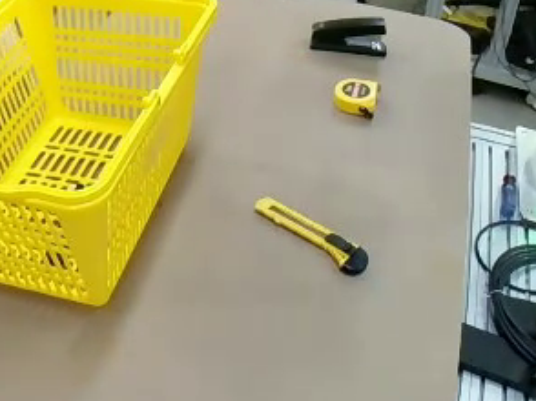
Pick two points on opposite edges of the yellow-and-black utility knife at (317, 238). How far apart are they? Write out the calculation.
Physical span ≈ 14.3 cm
Edge pixels: (258, 203), (366, 268)
Span in the image = √((366 − 258)² + (268 − 203)²) = 126 px
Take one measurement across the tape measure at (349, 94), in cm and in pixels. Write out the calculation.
Physical span ≈ 5.9 cm
Edge pixels: (334, 92), (377, 100)
Span in the image = √((377 − 334)² + (100 − 92)²) = 44 px
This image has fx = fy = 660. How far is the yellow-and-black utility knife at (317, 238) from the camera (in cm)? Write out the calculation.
Distance = focal length × physical span / span in the image = 660 × 14.3 / 126 = 74.9 cm
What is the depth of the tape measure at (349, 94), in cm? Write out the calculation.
Distance = focal length × physical span / span in the image = 660 × 5.9 / 44 = 88.5 cm
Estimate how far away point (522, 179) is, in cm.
100.0
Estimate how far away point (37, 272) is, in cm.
60.5
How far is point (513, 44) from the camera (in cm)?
245.1
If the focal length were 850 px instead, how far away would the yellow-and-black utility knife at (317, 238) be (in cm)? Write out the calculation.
Distance = focal length × physical span / span in the image = 850 × 14.3 / 126 = 96.5 cm
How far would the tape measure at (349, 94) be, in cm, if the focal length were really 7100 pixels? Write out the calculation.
Distance = focal length × physical span / span in the image = 7100 × 5.9 / 44 = 952.0 cm
